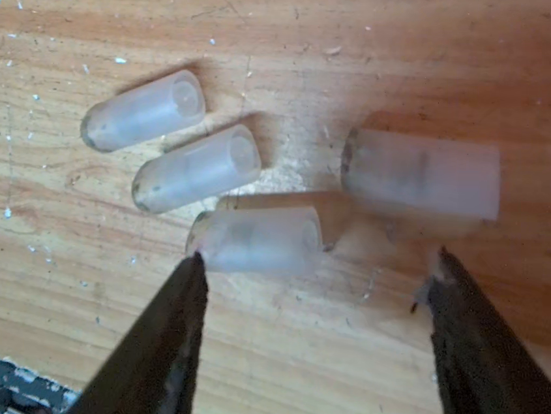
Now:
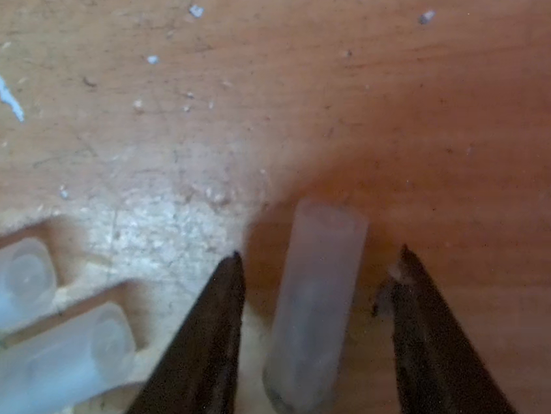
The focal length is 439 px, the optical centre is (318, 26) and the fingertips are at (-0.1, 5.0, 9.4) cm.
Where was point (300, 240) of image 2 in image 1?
[397, 89]
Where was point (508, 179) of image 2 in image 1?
out of view
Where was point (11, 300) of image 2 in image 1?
[176, 109]
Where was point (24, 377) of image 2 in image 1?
[183, 165]
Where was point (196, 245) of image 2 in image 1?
[310, 88]
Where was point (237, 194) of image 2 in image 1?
[345, 47]
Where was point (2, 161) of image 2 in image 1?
[169, 14]
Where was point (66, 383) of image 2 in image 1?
[212, 173]
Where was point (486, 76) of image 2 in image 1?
out of view
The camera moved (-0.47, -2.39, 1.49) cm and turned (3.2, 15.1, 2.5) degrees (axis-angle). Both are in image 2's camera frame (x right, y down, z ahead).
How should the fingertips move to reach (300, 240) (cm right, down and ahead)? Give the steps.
Same point in image 1: (397, 89)
Lens distortion: small
With the camera's turn undone = (397, 89) rotated by (-3.2, -15.1, -2.5) degrees = (284, 112)
Parallax in y = 112 - 240 = -128 px
Pixels from centre = 112 - 26 = 86 px
Depth = (focal length * move down - pixels from centre * move ahead) / parallax = (439 * (-2.39) - 86 * 1.49) / (-128) = (-1049.21 - 128.14) / (-128) = -1177.35 / (-128) = 9.2 cm
Right of the camera ≈ -0.4 cm
Down from the camera ≈ 4.2 cm
Offset = (right, down, depth) - fingertips = (-0.4, 4.2, 9.2) - (-0.1, 5.0, 9.4) = (-0.3, -0.8, -0.2) cm
Is that point where the fingertips would close? yes
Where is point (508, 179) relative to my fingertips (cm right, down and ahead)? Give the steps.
Same point in image 1: out of view, so can't triangulate
Estimated depth ≈ 9.5 cm
Right of the camera ≈ 4.1 cm
Down from the camera ≈ 3.1 cm
Offset = (right, down, depth) - fingertips = (4.1, 3.1, 9.5) - (-0.1, 5.0, 9.4) = (4.2, -1.9, 0.1) cm
Is that point where the fingertips would close? maybe
